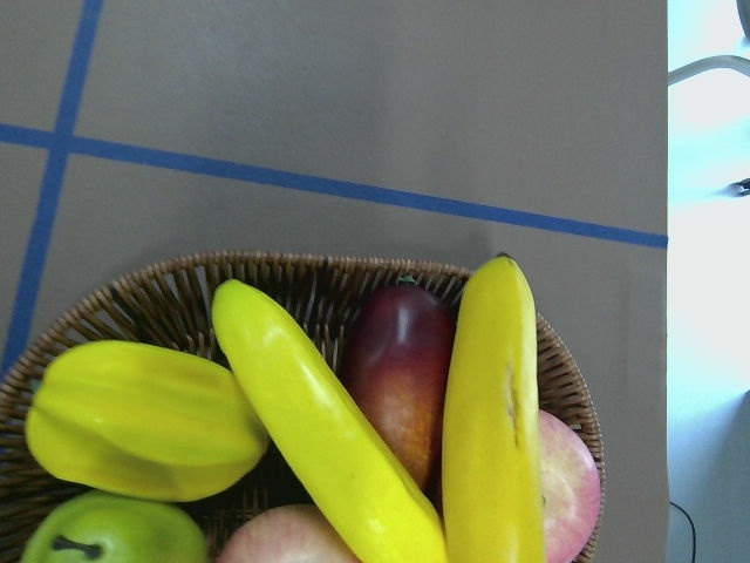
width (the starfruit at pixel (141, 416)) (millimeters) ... 57
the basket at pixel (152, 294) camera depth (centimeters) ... 24.9
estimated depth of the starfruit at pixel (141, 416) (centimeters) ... 20.5
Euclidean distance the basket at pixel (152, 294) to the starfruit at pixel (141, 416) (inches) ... 2.5
